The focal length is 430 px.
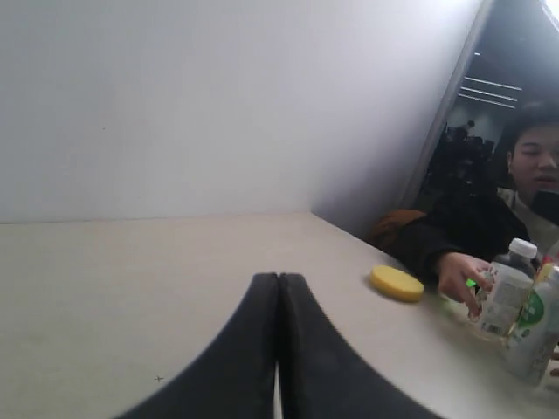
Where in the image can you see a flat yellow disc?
[397, 283]

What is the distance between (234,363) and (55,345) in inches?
17.72

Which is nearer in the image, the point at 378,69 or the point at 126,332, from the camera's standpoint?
the point at 126,332

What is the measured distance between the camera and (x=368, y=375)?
7.1cm

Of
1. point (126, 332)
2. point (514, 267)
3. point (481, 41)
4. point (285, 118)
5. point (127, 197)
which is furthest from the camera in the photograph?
point (481, 41)

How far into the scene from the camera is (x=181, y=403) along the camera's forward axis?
0.198 feet

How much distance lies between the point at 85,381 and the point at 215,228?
48.5cm

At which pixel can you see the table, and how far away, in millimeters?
(132, 279), 604 millimeters

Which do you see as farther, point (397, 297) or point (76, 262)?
point (397, 297)

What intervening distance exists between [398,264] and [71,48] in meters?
0.789

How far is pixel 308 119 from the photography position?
103.0 centimetres

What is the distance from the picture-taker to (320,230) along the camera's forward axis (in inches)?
42.08

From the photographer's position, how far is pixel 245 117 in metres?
0.893

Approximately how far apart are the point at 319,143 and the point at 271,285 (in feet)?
3.286

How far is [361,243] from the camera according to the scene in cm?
107.3

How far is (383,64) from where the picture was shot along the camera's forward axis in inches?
45.05

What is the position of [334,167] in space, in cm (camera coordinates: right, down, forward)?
(15.4, -6.3, 117.5)

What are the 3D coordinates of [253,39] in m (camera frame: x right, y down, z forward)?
(-0.047, -0.290, 0.832)

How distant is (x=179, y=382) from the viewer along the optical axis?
67 millimetres

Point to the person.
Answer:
(524, 175)
